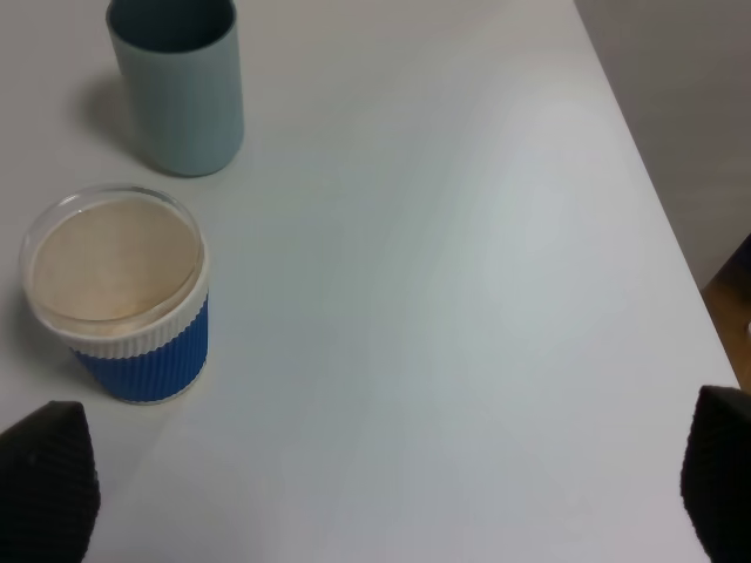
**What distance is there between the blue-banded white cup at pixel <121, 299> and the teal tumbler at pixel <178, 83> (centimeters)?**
12.3 centimeters

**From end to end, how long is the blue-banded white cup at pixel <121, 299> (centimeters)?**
10.0 centimeters

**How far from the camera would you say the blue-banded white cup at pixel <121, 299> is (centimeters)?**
33.5 centimeters

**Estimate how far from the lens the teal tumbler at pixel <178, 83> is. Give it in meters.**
0.381 meters

